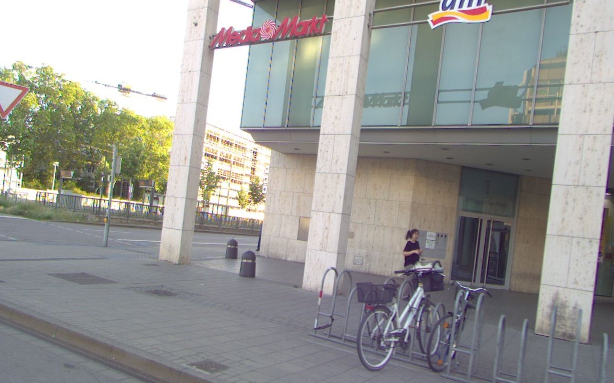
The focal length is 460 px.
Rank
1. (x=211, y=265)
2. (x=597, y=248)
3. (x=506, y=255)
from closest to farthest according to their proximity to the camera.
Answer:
1. (x=597, y=248)
2. (x=211, y=265)
3. (x=506, y=255)

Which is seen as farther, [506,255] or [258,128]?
[506,255]

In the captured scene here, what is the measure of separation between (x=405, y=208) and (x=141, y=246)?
11341mm

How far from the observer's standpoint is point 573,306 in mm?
8486

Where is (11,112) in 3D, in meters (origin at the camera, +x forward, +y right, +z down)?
(9.60, -6.16, -1.58)

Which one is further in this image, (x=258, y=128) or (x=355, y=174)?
(x=258, y=128)

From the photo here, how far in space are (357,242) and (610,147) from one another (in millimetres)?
9739

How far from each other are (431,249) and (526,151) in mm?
4785

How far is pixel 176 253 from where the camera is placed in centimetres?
1349

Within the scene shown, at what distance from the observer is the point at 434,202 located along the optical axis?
1671 centimetres

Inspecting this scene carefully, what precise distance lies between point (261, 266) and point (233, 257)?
4.72 ft

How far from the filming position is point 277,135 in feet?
54.5

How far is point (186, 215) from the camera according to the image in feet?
44.6

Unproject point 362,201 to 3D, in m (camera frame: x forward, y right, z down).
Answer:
(17.36, 2.05, 0.37)

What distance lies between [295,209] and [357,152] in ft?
24.5

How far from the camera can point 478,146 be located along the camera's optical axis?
43.9 ft

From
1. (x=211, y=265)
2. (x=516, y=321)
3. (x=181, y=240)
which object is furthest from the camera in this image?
(x=211, y=265)

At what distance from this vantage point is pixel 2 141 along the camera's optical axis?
29385 millimetres

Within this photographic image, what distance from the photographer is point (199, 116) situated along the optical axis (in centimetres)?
1386

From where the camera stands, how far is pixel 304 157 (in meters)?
18.6

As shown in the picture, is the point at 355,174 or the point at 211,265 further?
the point at 211,265

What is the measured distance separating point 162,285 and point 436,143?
8691 mm

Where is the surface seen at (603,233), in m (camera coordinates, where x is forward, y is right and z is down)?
(8.46, 5.29, 0.72)
